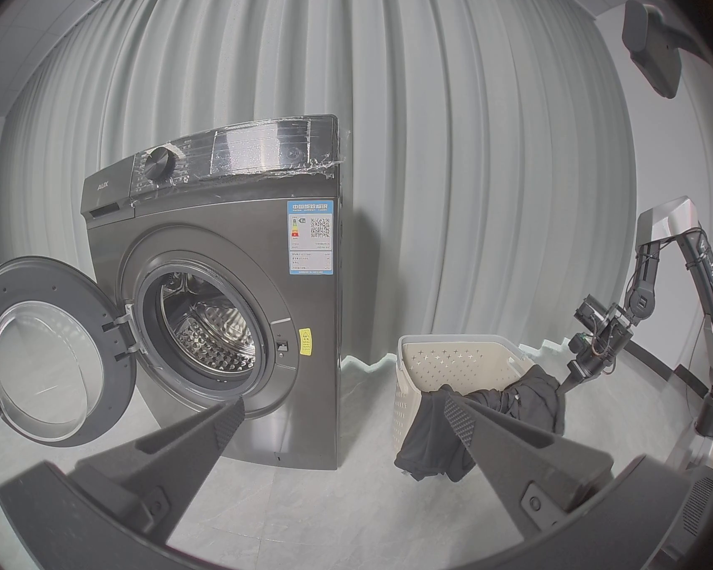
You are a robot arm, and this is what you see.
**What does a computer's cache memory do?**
It keeps often-used data close to the processor so it can be reached quickly.

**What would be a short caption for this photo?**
Robot gripper facing a laundry setup

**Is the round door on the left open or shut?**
It is wide open.

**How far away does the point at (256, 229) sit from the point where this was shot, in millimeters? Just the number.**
302

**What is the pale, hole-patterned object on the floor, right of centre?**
A laundry basket

